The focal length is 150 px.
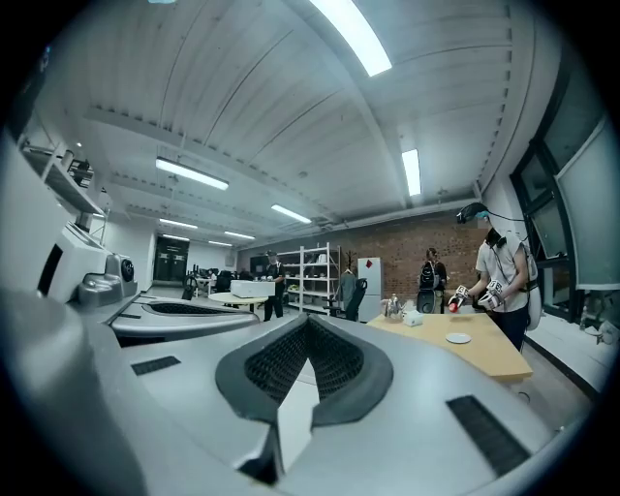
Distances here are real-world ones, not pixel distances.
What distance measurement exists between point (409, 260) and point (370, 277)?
104.2 cm

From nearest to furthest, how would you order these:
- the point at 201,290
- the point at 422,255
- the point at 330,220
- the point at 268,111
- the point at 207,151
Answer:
1. the point at 268,111
2. the point at 207,151
3. the point at 422,255
4. the point at 330,220
5. the point at 201,290

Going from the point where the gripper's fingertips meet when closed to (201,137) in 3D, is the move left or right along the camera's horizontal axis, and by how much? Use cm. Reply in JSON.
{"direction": "left", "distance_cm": 144.0}

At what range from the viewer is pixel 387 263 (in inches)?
131.27

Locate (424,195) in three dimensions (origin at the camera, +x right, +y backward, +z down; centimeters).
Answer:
(259.2, -274.4, -115.9)

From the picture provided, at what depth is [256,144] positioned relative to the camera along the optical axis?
5.566 feet

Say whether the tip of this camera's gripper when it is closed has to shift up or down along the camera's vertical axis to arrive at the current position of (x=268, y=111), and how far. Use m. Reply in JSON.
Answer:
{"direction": "up", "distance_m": 1.506}

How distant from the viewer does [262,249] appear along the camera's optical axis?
5.55 meters

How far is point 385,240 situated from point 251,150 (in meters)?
3.41

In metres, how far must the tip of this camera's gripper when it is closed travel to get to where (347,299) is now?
3.51

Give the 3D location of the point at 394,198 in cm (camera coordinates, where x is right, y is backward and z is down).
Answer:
(192.3, -300.4, -110.1)

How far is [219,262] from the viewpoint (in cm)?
555.8

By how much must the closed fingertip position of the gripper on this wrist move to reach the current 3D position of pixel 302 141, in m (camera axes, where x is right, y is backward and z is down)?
(-0.097, -1.583, -1.423)

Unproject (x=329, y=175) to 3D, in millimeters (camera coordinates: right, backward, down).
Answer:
(335, -2411, -1232)

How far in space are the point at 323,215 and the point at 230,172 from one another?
7.665ft

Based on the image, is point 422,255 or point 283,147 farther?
point 422,255

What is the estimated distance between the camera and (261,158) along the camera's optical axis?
77.56 inches

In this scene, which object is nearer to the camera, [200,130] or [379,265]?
[200,130]

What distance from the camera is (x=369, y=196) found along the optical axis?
9.999ft

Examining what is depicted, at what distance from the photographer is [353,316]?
6.329ft

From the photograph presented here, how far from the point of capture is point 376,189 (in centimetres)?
274.6

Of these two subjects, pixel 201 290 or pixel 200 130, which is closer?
pixel 200 130

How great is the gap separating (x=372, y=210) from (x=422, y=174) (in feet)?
5.70

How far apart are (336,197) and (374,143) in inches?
62.08

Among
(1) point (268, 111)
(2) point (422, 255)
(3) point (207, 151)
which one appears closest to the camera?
(1) point (268, 111)

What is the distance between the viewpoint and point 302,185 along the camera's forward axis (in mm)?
2740

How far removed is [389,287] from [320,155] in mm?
3181
